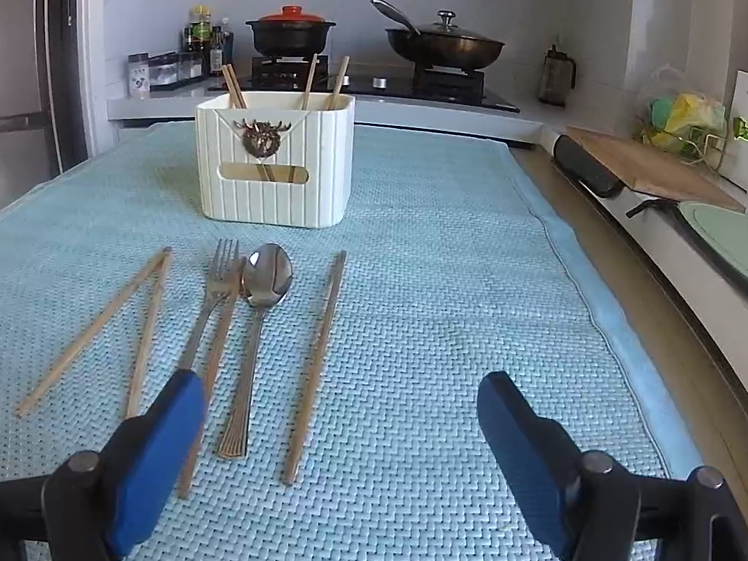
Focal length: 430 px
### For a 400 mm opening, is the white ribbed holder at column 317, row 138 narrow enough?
yes

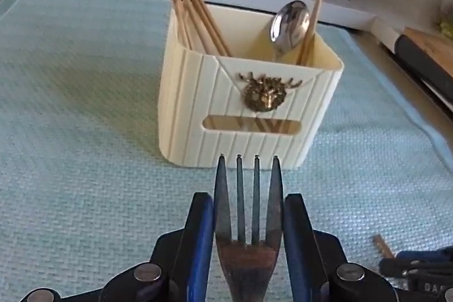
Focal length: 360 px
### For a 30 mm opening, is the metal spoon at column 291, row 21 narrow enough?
no

